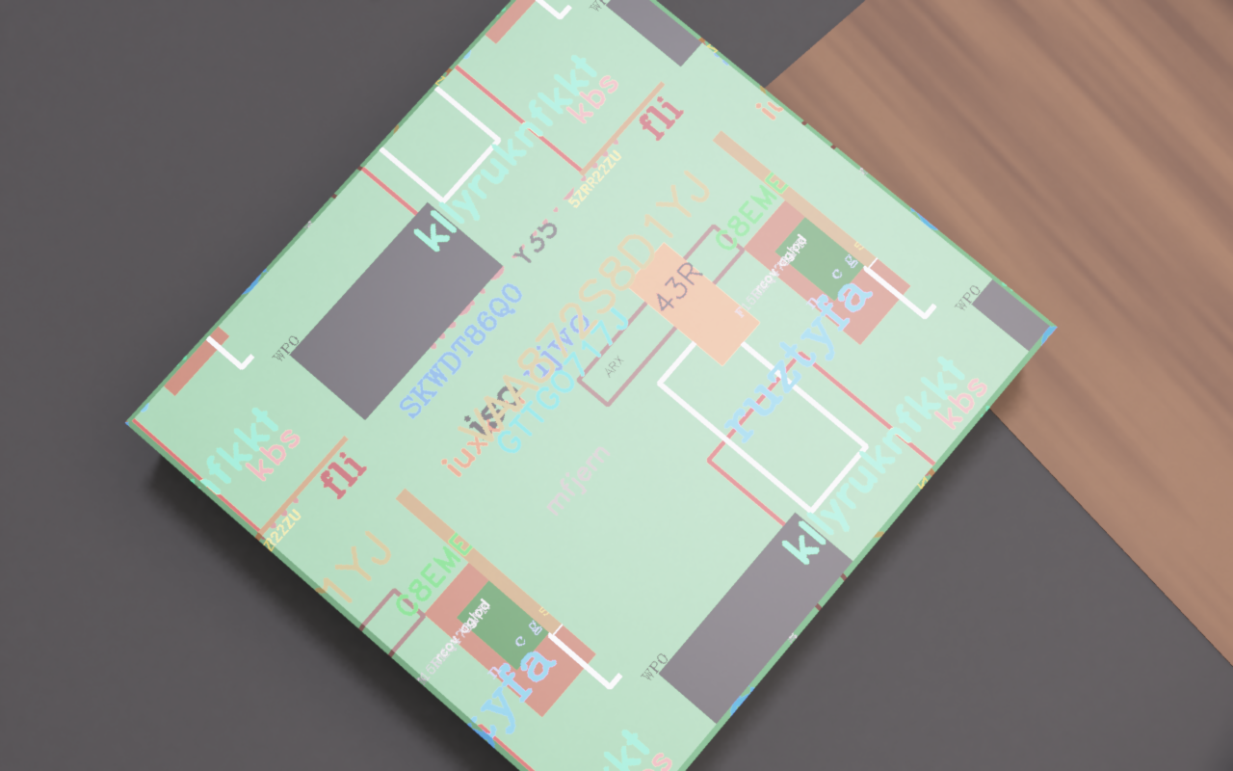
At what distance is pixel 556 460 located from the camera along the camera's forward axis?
10.78 inches

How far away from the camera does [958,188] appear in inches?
12.04

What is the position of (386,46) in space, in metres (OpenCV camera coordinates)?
(-0.035, -0.051, 0.310)

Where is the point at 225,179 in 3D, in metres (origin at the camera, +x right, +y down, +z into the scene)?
(-0.058, -0.031, 0.306)

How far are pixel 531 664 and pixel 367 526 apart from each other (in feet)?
0.093

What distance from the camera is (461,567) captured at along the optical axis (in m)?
0.271

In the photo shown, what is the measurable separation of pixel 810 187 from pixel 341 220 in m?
0.064

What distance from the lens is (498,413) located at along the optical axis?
0.275 metres

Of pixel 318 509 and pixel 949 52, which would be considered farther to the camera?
pixel 949 52

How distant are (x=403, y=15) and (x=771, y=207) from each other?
6.9cm

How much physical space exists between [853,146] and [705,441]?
59mm

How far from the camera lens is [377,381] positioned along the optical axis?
0.905 ft

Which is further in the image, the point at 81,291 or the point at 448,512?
the point at 81,291

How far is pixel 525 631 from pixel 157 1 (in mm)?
115

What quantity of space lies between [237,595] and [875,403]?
0.313ft

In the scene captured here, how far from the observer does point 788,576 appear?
10.67 inches

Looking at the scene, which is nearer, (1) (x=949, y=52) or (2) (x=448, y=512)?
(2) (x=448, y=512)

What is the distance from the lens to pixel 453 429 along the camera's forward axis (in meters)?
0.275

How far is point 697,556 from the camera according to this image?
27.2 cm

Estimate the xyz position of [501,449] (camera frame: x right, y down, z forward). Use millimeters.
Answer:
(-15, 9, 274)

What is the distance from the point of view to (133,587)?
11.63 inches
